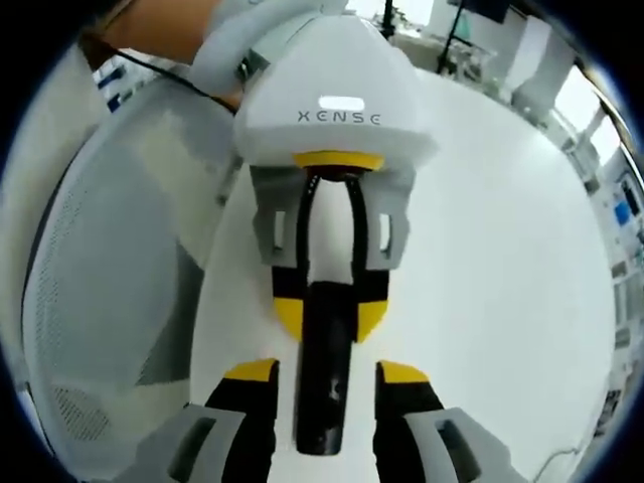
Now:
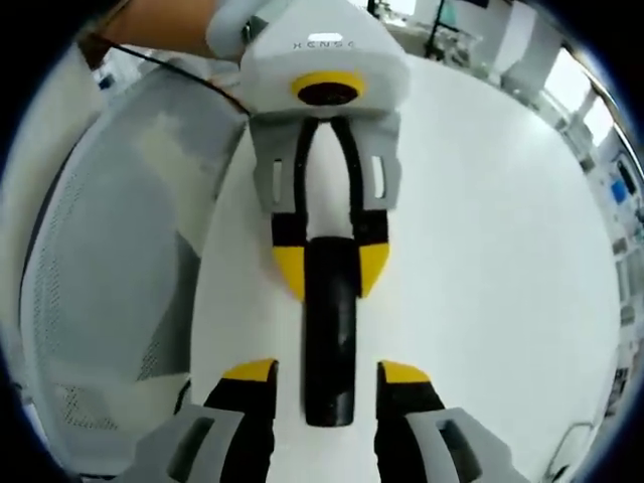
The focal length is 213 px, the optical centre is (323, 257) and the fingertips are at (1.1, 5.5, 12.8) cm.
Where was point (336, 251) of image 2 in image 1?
[335, 299]
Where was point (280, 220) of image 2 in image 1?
[280, 271]
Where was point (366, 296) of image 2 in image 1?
[362, 341]
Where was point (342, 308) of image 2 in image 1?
[337, 352]
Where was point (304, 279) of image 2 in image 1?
[302, 325]
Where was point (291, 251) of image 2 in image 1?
[290, 302]
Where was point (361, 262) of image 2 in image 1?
[359, 315]
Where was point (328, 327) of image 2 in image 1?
[323, 368]
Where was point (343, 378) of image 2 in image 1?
[333, 416]
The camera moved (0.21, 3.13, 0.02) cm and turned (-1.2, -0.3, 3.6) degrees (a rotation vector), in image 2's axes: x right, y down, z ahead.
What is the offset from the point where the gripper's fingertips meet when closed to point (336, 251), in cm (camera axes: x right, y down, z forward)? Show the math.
Same point in image 1: (335, 299)
Lens distortion: small
Without the rotation = (335, 299) rotated by (1.2, 0.3, -3.6) degrees = (339, 294)
Shift in y = 294 - 251 = 43 px
Pixels from centre = 294 - 257 = 37 px
Depth = (focal length · move down - pixels from centre · move ahead) / shift = (213 · 3.13 - 37 · 0.02) / 43 = (666.69 - 0.74) / 43 = 665.95 / 43 = 15.5 cm
Right of the camera = (x - centre x) · depth / focal length = (336 - 323) · 15.5 / 213 = 0.9 cm
Down from the camera = (y - centre y) · depth / focal length = (251 - 257) · 15.5 / 213 = -0.4 cm
From the fingertips = (right, down, depth) - fingertips = (0.9, -0.4, 15.5) - (1.1, 5.5, 12.8) = (-0.2, -5.9, 2.7) cm
If I closed now, would that point be between the fingertips? no
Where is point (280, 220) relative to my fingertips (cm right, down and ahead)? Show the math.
Same point in image 1: (280, 271)
Lens distortion: small
Without the rotation = (280, 271) rotated by (1.2, 0.3, -3.6) degrees = (282, 269)
Shift in y = 269 - 220 = 49 px
Pixels from centre = 269 - 257 = 12 px
Depth = (focal length · move down - pixels from centre · move ahead) / shift = (213 · 3.13 - 12 · 0.02) / 49 = (666.69 - 0.24) / 49 = 666.45 / 49 = 13.6 cm
Right of the camera = (x - centre x) · depth / focal length = (280 - 323) · 13.6 / 213 = -2.7 cm
Down from the camera = (y - centre y) · depth / focal length = (220 - 257) · 13.6 / 213 = -2.4 cm
From the fingertips = (right, down, depth) - fingertips = (-2.7, -2.4, 13.6) - (1.1, 5.5, 12.8) = (-3.8, -7.9, 0.8) cm
If I closed now, would that point be between the fingertips? no
